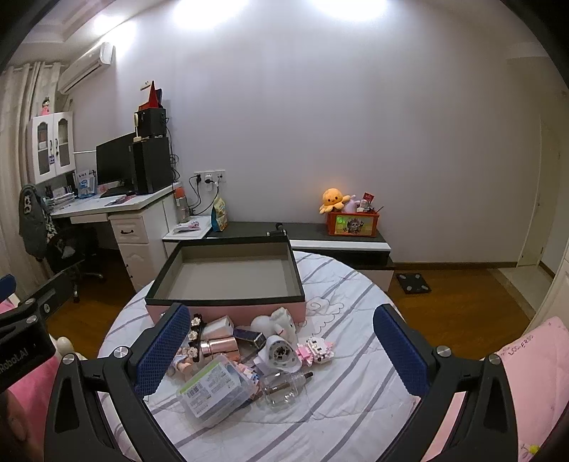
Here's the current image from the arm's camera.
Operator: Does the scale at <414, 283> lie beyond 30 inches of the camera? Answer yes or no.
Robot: yes
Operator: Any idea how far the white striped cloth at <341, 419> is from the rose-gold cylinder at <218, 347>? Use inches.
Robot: ~7.4 inches
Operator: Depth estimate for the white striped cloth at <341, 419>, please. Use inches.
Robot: ~7.6 inches
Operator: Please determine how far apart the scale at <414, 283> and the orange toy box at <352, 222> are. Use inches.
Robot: ~30.2 inches
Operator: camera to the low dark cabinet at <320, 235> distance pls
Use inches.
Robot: ~53.9 inches
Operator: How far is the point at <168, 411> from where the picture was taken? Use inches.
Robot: ~7.6 inches
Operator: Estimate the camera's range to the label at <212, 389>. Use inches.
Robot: ~7.8 inches
